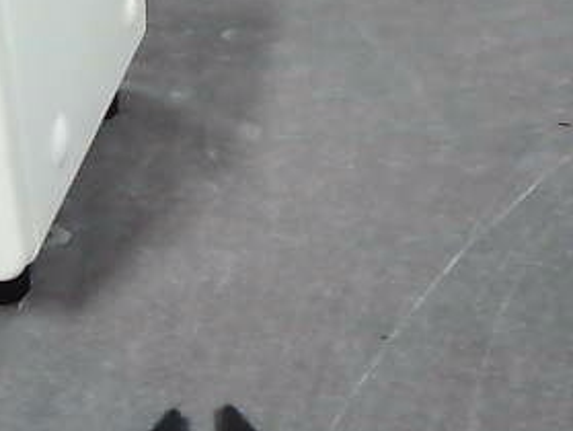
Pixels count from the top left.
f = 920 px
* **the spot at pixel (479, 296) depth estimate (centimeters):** 34
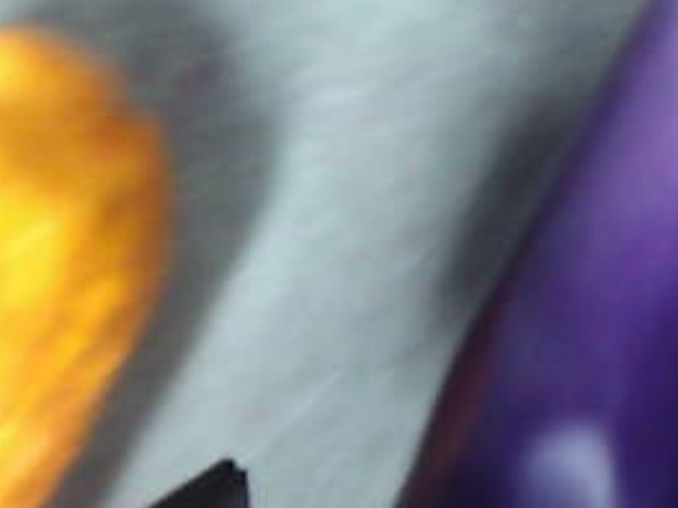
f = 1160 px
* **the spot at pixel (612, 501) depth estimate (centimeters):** 10
